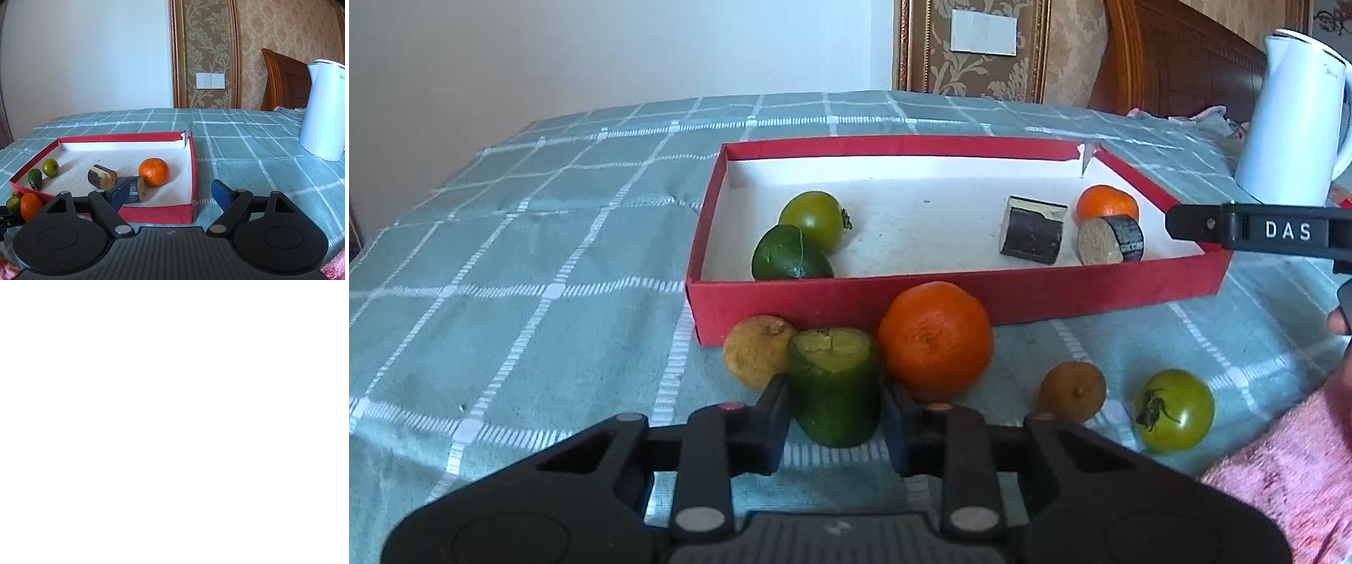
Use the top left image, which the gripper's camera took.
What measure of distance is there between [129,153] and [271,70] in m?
1.004

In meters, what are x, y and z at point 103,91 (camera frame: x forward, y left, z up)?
(0.823, 0.384, 0.295)

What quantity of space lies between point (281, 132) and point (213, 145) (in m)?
0.233

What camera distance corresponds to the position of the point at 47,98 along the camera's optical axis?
758mm

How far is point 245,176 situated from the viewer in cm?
23.6

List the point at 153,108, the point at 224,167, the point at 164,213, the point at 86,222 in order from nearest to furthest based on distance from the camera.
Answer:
the point at 86,222 → the point at 164,213 → the point at 224,167 → the point at 153,108

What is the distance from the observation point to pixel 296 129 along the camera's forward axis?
412 mm

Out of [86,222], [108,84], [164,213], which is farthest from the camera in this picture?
[108,84]

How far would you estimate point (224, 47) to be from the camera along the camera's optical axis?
2.473 ft

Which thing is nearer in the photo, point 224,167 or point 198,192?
point 198,192

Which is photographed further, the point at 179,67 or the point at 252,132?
the point at 179,67

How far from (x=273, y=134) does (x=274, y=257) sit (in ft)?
1.402

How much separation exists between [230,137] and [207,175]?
0.165 m

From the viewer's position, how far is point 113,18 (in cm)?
65.4

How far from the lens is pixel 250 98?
964mm

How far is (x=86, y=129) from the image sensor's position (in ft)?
1.533

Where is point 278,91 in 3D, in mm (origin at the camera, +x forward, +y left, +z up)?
(824, -682, 331)

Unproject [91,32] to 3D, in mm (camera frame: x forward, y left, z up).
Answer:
(662, 451, 626)

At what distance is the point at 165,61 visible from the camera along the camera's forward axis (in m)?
0.819

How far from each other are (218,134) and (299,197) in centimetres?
25.4

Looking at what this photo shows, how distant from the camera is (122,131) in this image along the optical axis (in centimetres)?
43.4

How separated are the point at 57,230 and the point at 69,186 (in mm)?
216

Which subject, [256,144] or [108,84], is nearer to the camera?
[256,144]
